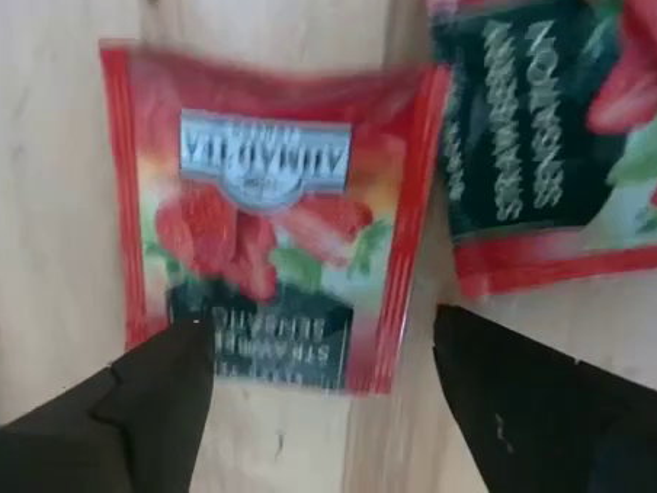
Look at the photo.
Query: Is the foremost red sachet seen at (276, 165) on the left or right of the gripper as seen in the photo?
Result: Left
